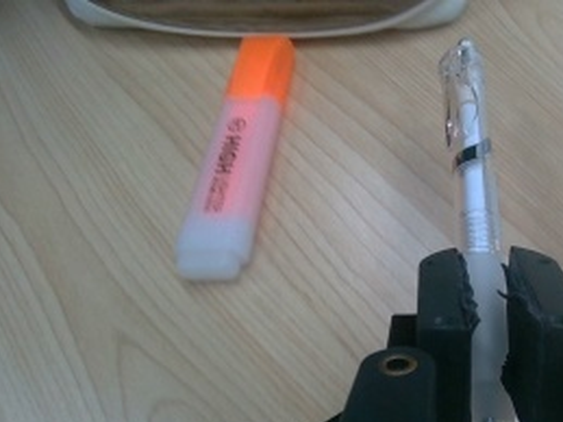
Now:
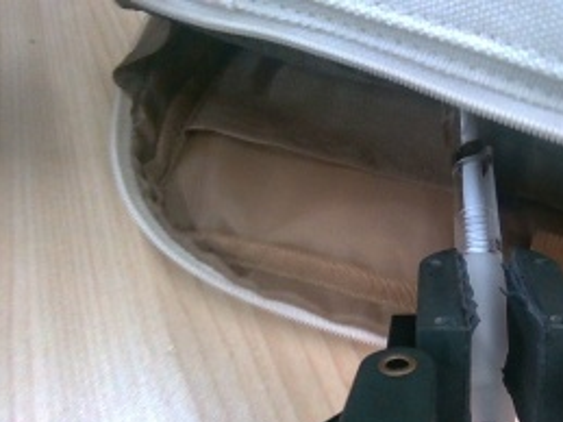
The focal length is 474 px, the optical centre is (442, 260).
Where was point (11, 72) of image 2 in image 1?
out of view
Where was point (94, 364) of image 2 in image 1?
[55, 86]
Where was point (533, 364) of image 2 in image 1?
on the gripper
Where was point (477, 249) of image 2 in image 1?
moved
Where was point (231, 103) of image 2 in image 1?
out of view
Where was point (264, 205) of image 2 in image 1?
out of view
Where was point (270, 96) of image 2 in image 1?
out of view
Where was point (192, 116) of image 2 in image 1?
out of view
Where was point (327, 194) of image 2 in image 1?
out of view
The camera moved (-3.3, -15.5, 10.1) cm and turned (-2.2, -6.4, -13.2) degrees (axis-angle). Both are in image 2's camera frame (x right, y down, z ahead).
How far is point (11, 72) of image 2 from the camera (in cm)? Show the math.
Match in image 1: out of view, so can't triangulate
Estimated depth: about 18.0 cm
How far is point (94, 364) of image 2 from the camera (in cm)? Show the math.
Match in image 1: (55, 86)
Lens distortion: small
Corrected for the turn = (55, 86) rotated by (2.2, 6.4, 13.2) degrees = (177, 5)
Parallax in y = 5 - 364 = -359 px
Pixels from centre = 5 - 260 = -255 px
Depth = (focal length * move down - pixels from centre * move ahead) / parallax = (474 * (-15.5) - (-255) * 10.1) / (-359) = (-7347 - (-2575.5)) / (-359) = -4771.5 / (-359) = 13.3 cm
